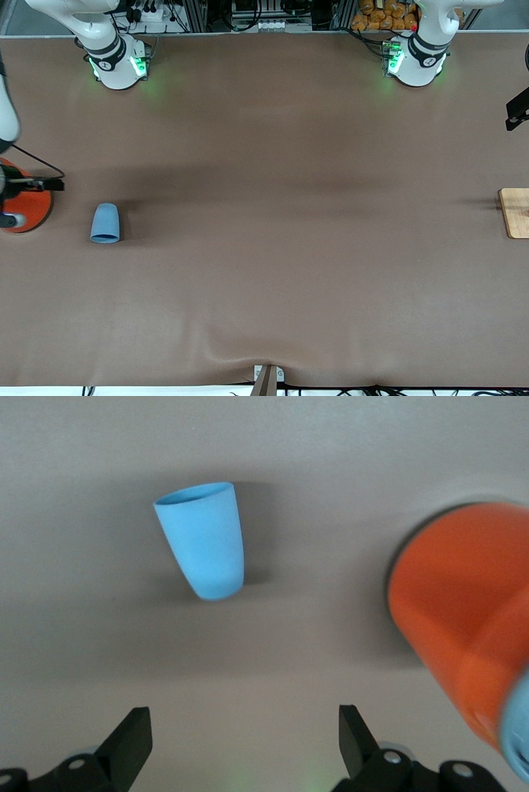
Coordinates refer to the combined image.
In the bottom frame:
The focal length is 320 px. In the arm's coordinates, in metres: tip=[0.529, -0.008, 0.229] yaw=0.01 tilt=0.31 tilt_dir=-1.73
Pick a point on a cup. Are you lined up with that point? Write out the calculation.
Cup: at (202, 539)
Where the gripper would land: (264, 568)
Error right in the image: about -0.057 m
Error up in the image: about 0.047 m
Image right, in the arm's axes = (cos(yaw), sin(yaw)) = (cos(0.01), sin(0.01)) = (1.000, 0.010)
Image up, in the arm's axes = (-sin(yaw), cos(yaw)) = (-0.010, 1.000)
Move = error right * image right + error up * image up = -0.057 * (1.000, 0.010) + 0.047 * (-0.010, 1.000) = (-0.057, 0.046) m
Goal = tip + move = (0.529, -0.008) + (-0.057, 0.046) = (0.472, 0.038) m
Distance to move = sqrt((-0.057)^2 + 0.046^2) = 0.073 m
Lined up (within 0.02 m)? 0.073 >= 0.02, so no
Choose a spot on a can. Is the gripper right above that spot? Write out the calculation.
Can: at (462, 635)
Where the gripper would land: (264, 568)
Error right in the image: about 0.149 m
Error up in the image: about -0.001 m
Image right, in the arm's axes = (cos(yaw), sin(yaw)) = (cos(0.01), sin(0.01)) = (1.000, 0.010)
Image up, in the arm's axes = (-sin(yaw), cos(yaw)) = (-0.010, 1.000)
Move = error right * image right + error up * image up = 0.149 * (1.000, 0.010) + (-0.001) * (-0.010, 1.000) = (0.149, 0.000) m
Goal = tip + move = (0.529, -0.008) + (0.149, 0.000) = (0.678, -0.008) m
Distance to move = sqrt(0.149^2 + 0.000^2) = 0.149 m
Lined up (within 0.02 m)? 0.149 >= 0.02, so no
